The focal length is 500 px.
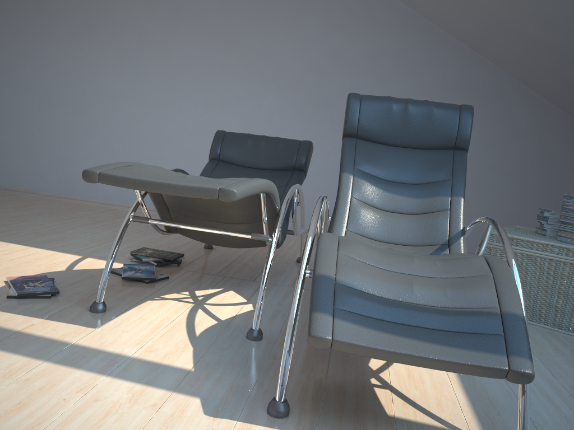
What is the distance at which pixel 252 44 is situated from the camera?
210 inches

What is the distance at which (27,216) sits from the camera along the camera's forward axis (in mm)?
4437

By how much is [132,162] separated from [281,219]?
764mm

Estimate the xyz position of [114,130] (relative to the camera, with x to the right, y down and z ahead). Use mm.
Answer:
(-1970, -970, 5680)

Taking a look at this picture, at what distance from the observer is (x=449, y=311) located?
155 cm

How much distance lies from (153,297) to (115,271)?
0.47 metres

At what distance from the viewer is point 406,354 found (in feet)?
4.52

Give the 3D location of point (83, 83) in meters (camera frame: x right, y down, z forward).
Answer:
(-2.32, -1.50, 5.68)

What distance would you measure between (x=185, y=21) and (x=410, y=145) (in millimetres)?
3559

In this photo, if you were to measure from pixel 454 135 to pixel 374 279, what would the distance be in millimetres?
1488

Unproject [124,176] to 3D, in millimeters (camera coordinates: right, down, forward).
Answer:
(-622, -149, 1897)

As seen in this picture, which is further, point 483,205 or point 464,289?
point 483,205

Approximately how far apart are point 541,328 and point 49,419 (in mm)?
2650

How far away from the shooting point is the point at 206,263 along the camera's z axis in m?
3.51

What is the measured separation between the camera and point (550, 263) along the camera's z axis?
2.94m

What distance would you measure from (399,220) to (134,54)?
4142mm

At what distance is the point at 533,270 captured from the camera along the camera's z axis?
300cm

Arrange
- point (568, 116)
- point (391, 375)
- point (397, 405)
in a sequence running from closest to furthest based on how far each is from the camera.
1. point (397, 405)
2. point (391, 375)
3. point (568, 116)

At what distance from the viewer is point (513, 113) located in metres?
5.03

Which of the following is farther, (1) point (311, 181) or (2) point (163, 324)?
(1) point (311, 181)

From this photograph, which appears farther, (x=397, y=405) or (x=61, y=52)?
(x=61, y=52)

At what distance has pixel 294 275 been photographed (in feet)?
11.4

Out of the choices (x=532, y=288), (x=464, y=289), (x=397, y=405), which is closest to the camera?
(x=464, y=289)
